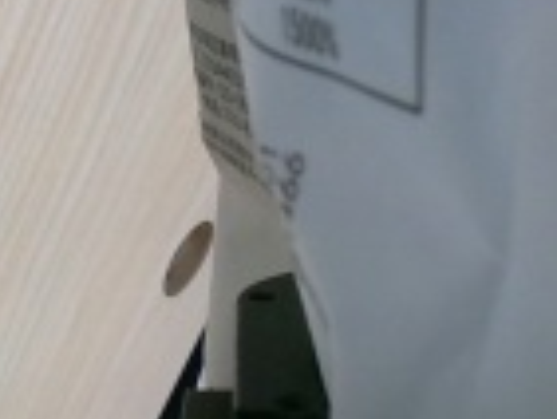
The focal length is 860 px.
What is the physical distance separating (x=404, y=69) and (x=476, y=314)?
1.8cm

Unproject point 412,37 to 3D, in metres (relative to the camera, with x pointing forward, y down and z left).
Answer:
(0.058, -0.011, -0.009)

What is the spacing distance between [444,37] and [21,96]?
0.246 m

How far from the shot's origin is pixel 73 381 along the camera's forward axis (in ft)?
1.368

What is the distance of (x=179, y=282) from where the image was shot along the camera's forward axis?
0.492 m

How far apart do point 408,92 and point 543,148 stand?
0.033 feet

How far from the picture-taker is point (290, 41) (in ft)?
0.215

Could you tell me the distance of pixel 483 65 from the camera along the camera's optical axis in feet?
0.182

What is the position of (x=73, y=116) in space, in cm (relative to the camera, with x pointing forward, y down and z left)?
(31.4, -3.3, 7.4)

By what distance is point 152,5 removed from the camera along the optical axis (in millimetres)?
327

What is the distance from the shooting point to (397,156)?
2.44 inches

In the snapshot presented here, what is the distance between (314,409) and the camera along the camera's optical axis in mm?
82

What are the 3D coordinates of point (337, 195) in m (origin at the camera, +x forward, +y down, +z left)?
(0.067, -0.001, -0.005)

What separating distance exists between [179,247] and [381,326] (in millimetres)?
404

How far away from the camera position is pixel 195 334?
558 mm

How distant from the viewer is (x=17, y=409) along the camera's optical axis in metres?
0.380
